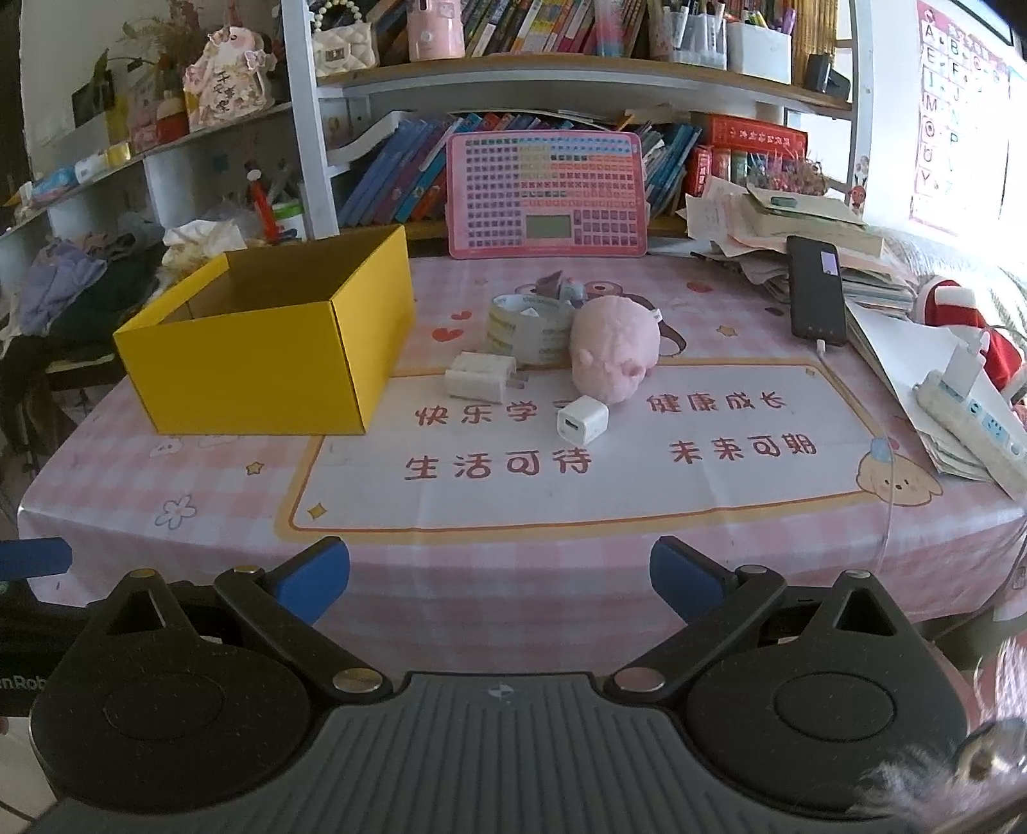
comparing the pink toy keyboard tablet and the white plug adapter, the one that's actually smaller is the white plug adapter.
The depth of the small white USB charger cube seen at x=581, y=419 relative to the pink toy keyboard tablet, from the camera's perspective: closer.
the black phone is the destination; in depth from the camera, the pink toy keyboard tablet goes closer
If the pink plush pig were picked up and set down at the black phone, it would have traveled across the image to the right.
